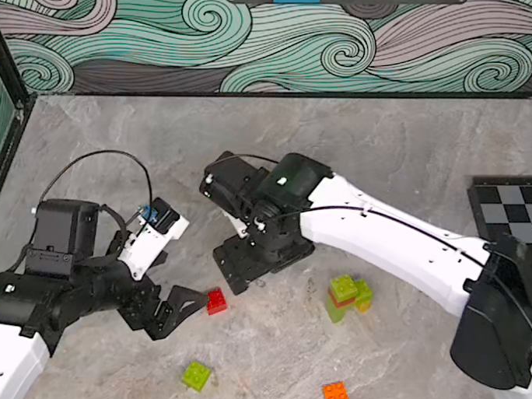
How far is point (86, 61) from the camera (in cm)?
120.9
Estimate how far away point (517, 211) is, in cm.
100.0
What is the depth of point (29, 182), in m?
1.092
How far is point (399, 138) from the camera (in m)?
1.166
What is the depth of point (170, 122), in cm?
120.0
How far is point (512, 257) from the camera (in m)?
0.510
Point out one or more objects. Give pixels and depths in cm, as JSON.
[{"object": "orange flat lego plate", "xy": [337, 397], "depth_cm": 82.9}]
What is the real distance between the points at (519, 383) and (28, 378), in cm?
44.1
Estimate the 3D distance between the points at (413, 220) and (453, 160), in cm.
62.0
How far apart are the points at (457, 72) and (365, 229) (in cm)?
79.5
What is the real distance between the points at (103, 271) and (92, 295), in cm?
3.1
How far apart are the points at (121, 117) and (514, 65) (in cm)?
85.9
